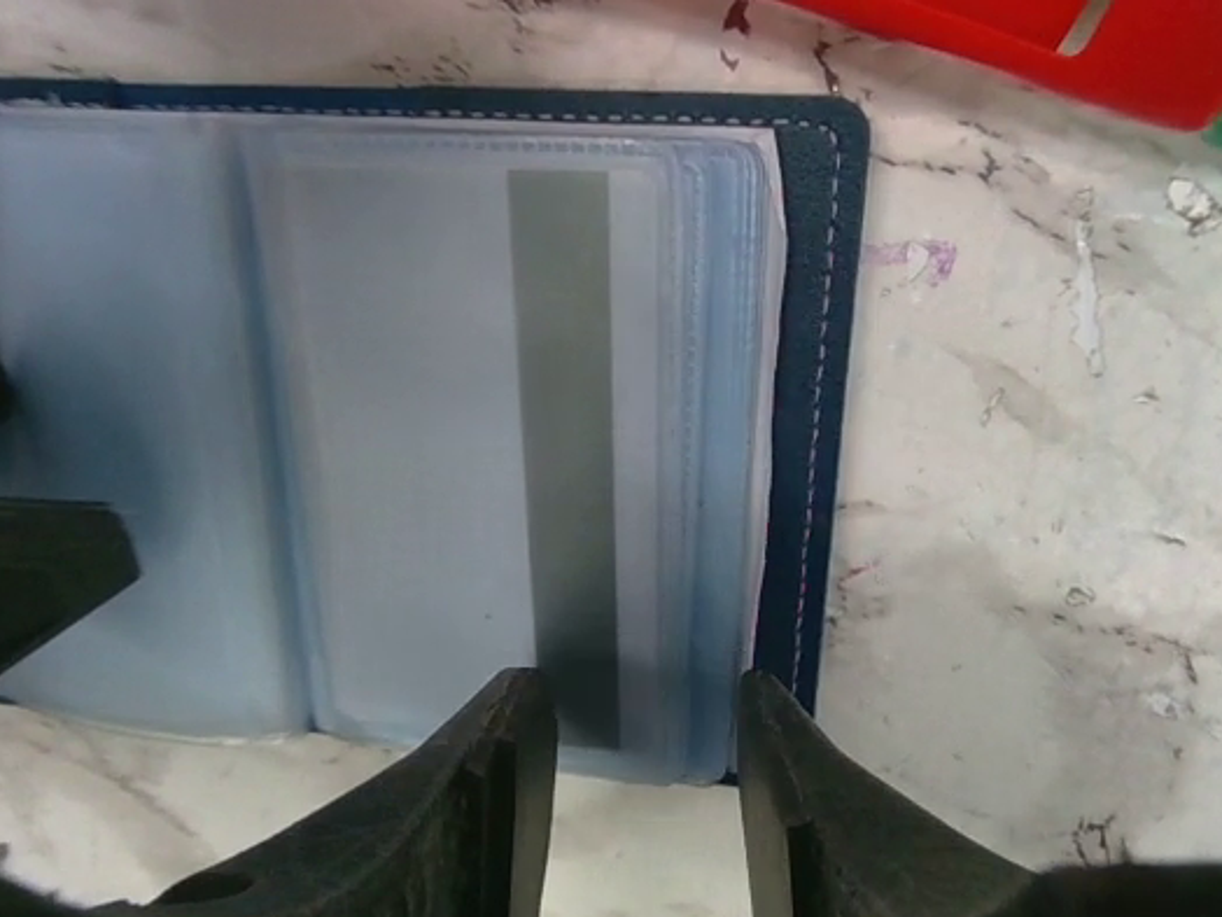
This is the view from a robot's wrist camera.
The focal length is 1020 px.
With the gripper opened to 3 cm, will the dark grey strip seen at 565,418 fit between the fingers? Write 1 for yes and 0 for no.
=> 1
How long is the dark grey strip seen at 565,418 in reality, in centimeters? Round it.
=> It measures roughly 8 cm.
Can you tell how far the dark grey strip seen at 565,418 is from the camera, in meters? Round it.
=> It's 0.14 m away.
